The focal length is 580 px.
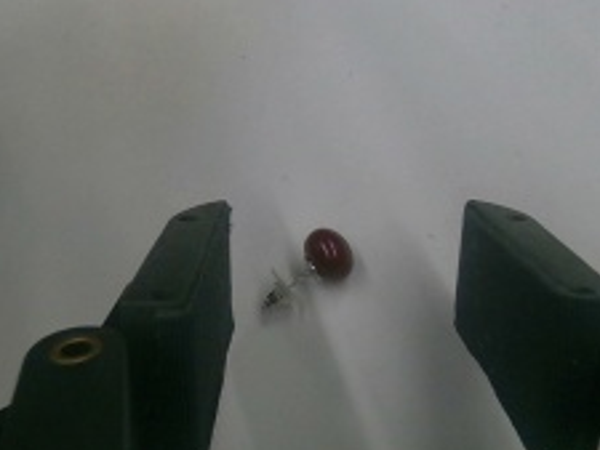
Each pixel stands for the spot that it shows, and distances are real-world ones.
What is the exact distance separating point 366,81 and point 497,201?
4.9 cm

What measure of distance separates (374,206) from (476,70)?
51 mm

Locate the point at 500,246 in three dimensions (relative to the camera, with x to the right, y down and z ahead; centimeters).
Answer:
(2.7, 0.3, 8.0)

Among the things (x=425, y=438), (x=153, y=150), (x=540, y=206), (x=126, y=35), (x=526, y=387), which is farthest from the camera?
(x=126, y=35)

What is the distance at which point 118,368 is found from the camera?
59mm

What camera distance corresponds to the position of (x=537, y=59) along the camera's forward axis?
153mm

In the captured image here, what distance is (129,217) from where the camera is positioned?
0.139m

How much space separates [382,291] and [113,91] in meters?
0.098

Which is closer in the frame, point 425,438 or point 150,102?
point 425,438

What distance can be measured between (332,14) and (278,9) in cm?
1.7

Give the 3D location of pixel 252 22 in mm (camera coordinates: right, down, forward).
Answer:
(-15, -62, 174)

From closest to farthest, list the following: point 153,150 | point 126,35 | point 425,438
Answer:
point 425,438 → point 153,150 → point 126,35

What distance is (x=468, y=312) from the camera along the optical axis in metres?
0.093

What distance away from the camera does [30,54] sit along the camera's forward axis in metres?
0.177

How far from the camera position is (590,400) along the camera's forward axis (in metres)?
0.069

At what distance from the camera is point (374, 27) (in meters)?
0.166

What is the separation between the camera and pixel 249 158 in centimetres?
14.5

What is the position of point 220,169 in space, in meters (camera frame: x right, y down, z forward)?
(-0.020, -0.014, 0.144)

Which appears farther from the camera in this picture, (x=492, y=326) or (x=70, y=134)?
(x=70, y=134)

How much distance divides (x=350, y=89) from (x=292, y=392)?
0.082 metres

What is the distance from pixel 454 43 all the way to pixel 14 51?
0.134m

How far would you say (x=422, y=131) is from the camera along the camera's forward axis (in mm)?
143

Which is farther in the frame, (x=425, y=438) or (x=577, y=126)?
(x=577, y=126)
